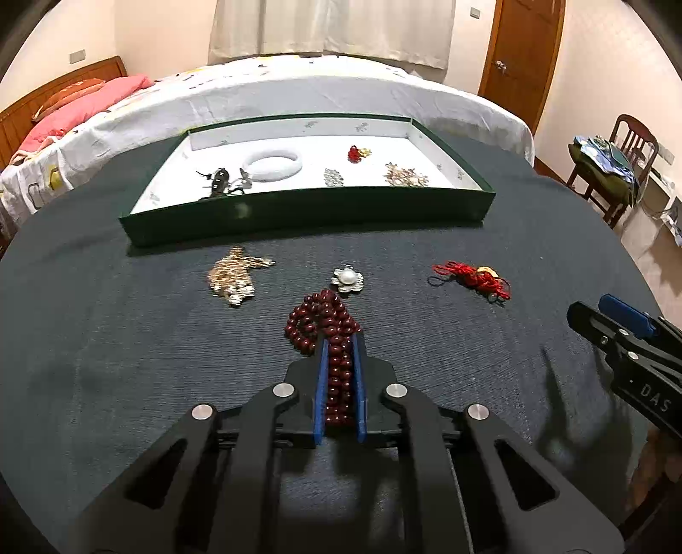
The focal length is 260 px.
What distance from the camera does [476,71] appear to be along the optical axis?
55.22 inches

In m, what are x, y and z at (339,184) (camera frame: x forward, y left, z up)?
(0.231, 0.002, 0.084)

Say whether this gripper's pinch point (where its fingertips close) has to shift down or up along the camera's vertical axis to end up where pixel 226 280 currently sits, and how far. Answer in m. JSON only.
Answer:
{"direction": "up", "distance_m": 0.032}

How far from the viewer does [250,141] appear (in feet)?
1.027

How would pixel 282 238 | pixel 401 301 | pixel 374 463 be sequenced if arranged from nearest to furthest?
pixel 374 463, pixel 401 301, pixel 282 238

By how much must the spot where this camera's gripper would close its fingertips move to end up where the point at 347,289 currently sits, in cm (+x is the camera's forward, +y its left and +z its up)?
(3.1, -0.4, 2.6)

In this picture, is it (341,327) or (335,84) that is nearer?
(341,327)

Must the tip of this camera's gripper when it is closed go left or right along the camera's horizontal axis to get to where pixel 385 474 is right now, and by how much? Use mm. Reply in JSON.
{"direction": "right", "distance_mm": 21}

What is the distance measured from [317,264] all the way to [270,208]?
5.3cm

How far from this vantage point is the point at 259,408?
6.7cm

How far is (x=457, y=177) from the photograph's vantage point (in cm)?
25.6

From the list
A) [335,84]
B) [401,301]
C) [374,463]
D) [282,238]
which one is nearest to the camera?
[374,463]

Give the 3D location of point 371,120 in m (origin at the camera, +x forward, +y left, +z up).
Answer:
(0.326, -0.042, 0.221)

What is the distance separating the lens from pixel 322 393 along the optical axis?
0.080m

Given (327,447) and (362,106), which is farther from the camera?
(362,106)

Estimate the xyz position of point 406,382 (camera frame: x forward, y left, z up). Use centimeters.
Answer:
(12.8, -3.5, -5.6)

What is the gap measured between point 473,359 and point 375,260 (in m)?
0.094

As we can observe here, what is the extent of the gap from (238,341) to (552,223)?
0.366 m

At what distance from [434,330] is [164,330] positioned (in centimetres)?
16.7

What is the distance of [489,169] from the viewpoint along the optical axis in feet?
1.094

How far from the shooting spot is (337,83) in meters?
0.422

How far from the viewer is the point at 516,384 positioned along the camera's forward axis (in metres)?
0.126

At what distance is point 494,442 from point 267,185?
10.05 inches

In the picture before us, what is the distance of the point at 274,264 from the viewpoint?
0.572ft

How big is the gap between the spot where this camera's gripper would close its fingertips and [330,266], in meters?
0.063

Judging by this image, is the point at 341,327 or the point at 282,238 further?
the point at 282,238

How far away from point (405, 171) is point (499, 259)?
0.134 metres
